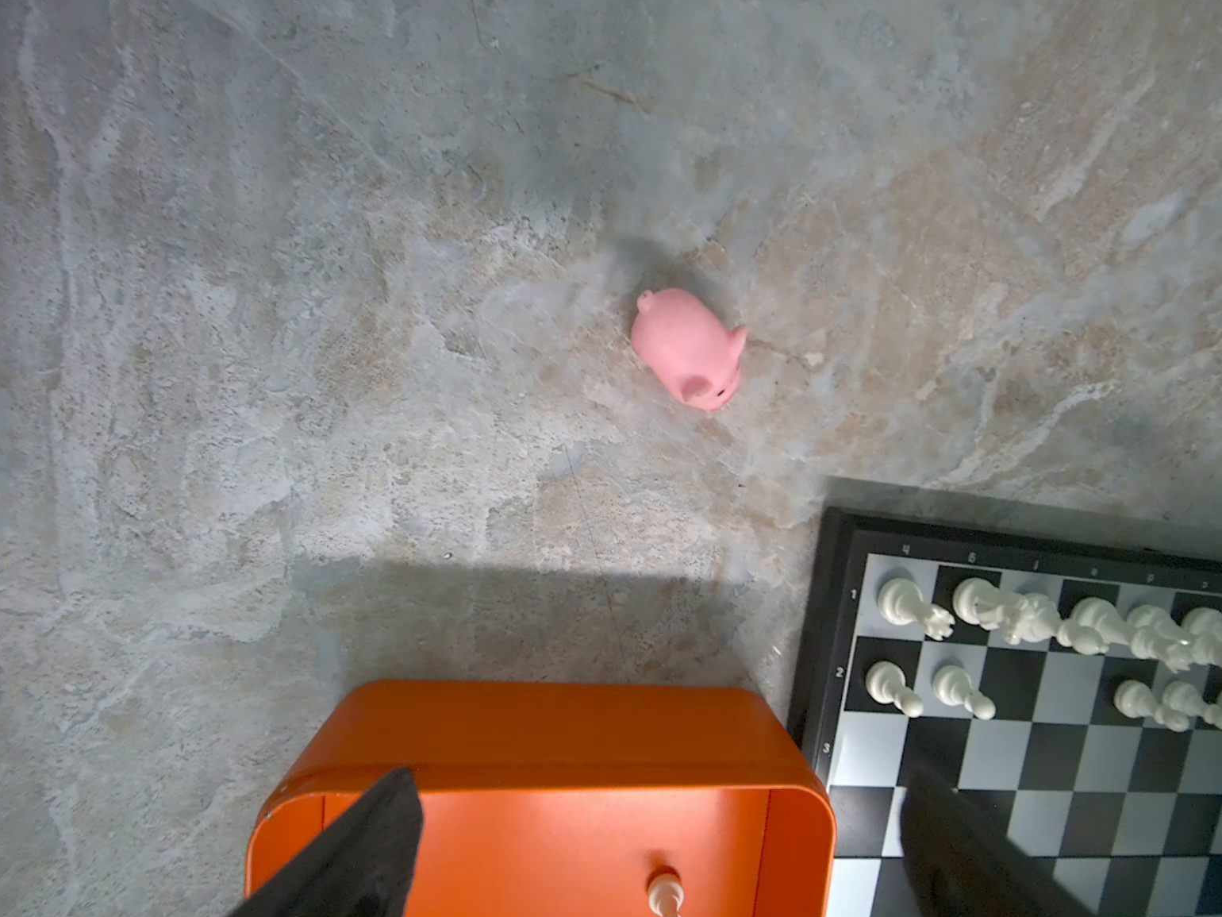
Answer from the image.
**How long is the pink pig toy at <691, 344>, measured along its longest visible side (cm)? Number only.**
4.4

